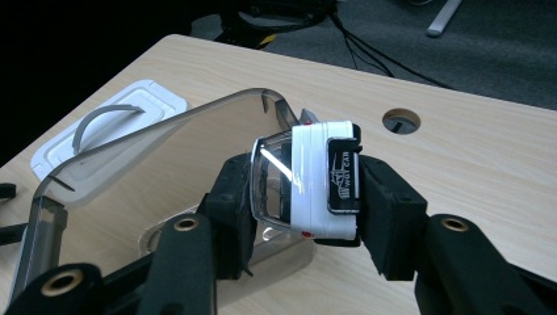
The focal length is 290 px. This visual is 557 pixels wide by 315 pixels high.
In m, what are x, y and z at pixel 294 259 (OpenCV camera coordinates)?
(0.016, 0.097, 0.271)

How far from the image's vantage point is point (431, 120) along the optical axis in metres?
0.384

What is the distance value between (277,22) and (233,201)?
1939 millimetres

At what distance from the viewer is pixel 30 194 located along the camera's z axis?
42.8 centimetres

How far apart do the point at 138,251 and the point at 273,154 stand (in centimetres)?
31.8

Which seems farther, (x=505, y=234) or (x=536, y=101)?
(x=536, y=101)

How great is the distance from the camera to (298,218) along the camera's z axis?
8.7cm

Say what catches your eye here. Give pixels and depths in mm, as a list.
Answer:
- white toy car (305, 180): 89 mm

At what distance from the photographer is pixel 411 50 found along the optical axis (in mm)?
1430

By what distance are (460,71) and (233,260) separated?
1533 mm

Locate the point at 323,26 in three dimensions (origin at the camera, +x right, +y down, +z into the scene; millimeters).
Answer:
(270, -771, 1682)

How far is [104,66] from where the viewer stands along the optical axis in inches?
28.94

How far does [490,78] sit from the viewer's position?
1.233 m

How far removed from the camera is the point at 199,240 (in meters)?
0.064

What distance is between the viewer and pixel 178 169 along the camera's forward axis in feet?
1.072

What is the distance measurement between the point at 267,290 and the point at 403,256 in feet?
0.809

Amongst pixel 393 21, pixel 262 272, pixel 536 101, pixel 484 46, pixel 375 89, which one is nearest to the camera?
pixel 262 272

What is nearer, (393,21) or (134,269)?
(134,269)
